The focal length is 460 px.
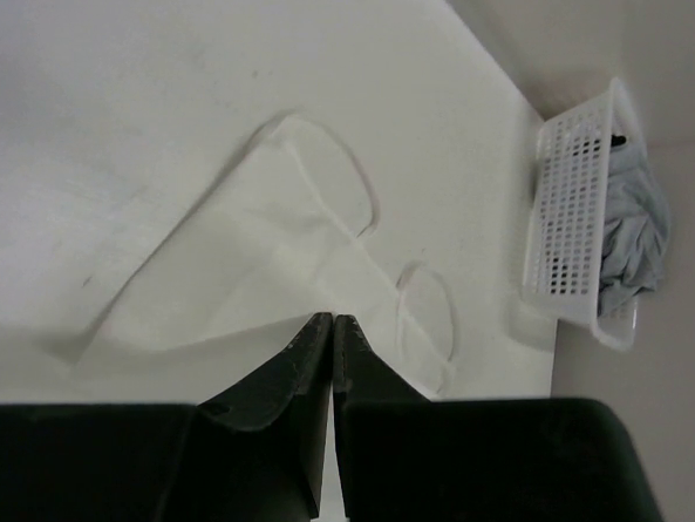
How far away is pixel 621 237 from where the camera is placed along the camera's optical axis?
67.9cm

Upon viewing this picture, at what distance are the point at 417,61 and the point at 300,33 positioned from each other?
0.15 meters

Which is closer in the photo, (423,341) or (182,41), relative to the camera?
(182,41)

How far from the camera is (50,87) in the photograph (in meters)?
0.23

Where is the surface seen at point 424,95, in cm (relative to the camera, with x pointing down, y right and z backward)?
(-16.6, 7.8, -46.4)

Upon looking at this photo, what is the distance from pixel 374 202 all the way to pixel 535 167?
1.215ft

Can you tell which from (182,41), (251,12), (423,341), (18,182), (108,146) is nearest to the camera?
(18,182)

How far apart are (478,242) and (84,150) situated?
42.9cm

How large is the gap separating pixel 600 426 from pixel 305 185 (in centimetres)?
33.0

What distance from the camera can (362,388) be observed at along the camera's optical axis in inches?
3.30

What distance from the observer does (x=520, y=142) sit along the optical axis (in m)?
0.63

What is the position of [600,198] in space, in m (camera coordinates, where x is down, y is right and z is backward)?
(-0.078, 0.318, -0.572)

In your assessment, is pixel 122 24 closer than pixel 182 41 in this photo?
Yes

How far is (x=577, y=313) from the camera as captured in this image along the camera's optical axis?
1.862 ft

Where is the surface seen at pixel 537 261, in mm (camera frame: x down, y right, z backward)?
(0, 263, -632)

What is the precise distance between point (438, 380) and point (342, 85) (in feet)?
1.02

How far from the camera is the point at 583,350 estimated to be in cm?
76.3

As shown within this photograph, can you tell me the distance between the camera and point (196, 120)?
28.6 cm

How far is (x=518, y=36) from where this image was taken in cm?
57.1

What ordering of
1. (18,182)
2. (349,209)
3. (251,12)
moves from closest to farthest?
(18,182), (251,12), (349,209)

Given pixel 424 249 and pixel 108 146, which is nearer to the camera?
pixel 108 146

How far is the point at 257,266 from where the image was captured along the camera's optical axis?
0.32 meters

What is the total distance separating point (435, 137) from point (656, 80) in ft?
1.18
